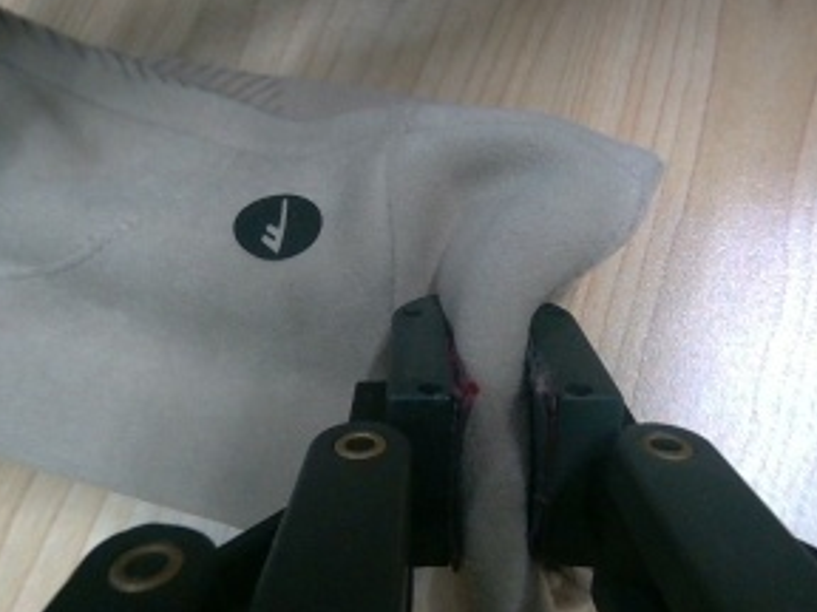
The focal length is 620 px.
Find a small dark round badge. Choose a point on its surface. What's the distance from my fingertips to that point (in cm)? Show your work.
Where the fingertips would meet: pixel (472, 369), depth ≈ 11.4 cm
Small dark round badge: pixel (279, 222), depth ≈ 12.0 cm
Ahead = object depth - fingertip depth = 12.0 - 11.4 = 0.6 cm
Right of the fingertips ≈ -3.7 cm
Down from the fingertips ≈ -2.8 cm
Straight-line distance = sqrt(ahead^2 + right^2 + down^2) = sqrt(0.6^2 + (-3.7)^2 + (-2.8)^2) = 4.7 cm
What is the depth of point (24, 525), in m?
0.136
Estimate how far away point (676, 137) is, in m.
0.135
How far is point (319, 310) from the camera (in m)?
0.108
